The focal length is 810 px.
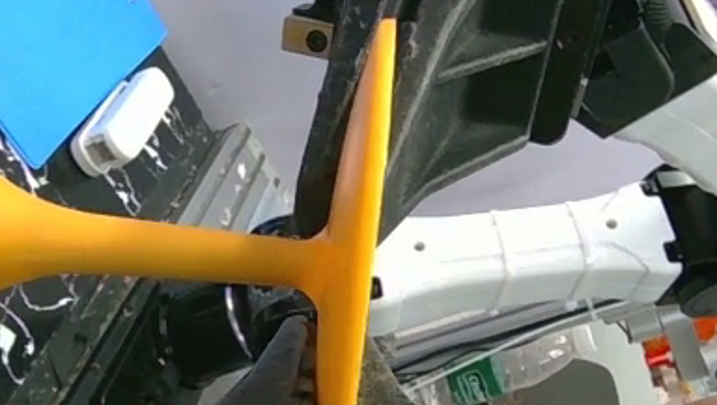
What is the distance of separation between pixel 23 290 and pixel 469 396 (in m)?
0.606

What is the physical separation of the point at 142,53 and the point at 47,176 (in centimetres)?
17.1

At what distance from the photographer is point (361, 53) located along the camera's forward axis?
5.64 inches

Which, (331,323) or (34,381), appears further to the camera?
(34,381)

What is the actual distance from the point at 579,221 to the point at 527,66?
1.094 ft

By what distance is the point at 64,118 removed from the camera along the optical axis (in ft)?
1.702

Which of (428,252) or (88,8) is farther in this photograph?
(88,8)

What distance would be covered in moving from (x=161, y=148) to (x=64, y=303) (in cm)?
19.9

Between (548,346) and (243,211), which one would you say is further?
(548,346)

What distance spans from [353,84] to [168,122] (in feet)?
1.782

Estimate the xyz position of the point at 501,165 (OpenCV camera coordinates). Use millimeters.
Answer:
(135, -35, 772)

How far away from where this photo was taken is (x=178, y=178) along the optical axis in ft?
2.102

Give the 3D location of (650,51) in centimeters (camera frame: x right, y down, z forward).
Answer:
(10.5, -5.4, 29.5)

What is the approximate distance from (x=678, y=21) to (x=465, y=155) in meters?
0.164

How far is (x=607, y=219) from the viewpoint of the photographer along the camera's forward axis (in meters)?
0.501

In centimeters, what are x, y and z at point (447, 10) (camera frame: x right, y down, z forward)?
(1.6, -3.5, 14.8)

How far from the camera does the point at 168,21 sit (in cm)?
72.2

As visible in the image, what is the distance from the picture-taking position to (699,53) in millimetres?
315

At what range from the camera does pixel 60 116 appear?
20.26 inches

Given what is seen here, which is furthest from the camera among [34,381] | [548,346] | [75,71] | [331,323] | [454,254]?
[548,346]

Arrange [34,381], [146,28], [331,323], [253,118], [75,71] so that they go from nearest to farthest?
1. [331,323]
2. [34,381]
3. [75,71]
4. [146,28]
5. [253,118]

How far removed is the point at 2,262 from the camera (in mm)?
120

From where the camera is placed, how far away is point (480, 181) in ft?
2.579
